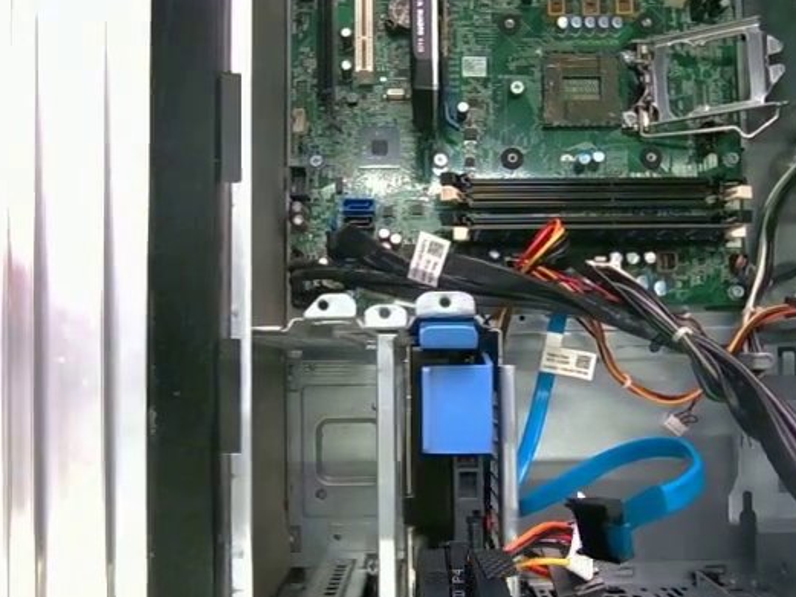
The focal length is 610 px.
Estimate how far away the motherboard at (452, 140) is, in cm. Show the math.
Real span ≈ 24.6 cm
Endpoints: (291, 140), (741, 140)
Apparent span = 741 − 291 = 450 px
Distance = focal length × real span ÷ apparent span = 610 × 24.6 ÷ 450 = 33.3 cm
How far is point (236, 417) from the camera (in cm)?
17.0
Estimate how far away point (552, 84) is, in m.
0.330
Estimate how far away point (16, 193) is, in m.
0.347
